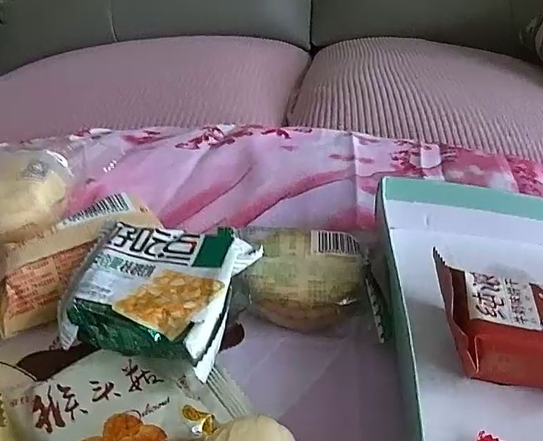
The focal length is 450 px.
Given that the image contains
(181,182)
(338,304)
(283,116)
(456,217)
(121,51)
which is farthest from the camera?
(121,51)

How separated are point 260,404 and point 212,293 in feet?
0.144

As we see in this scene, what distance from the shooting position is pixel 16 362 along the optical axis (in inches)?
6.68

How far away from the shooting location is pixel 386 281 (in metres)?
0.183

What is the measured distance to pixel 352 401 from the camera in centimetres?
15.3

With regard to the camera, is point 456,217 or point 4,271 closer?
point 4,271

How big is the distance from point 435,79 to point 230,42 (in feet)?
1.318

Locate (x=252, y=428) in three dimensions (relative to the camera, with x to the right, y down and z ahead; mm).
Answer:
(-4, 54, 108)

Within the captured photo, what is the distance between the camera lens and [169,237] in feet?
0.589

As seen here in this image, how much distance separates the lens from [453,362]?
0.164 meters

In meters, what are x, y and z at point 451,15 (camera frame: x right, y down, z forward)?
(0.364, -0.439, 0.805)

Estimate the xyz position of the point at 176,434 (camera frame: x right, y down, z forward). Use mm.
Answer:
(-30, 66, 127)

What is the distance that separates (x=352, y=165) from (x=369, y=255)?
12.4 centimetres

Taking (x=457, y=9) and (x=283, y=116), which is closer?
(x=283, y=116)

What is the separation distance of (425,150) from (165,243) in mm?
243

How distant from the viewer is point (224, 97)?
515mm

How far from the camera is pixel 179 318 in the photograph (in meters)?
0.146

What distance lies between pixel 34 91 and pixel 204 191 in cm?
49.4

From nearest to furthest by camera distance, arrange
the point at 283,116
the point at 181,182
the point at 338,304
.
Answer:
the point at 338,304 → the point at 181,182 → the point at 283,116

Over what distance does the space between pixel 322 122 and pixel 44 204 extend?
0.998 feet

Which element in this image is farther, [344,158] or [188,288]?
[344,158]

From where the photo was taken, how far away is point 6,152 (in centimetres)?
22.7

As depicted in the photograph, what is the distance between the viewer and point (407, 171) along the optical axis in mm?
309
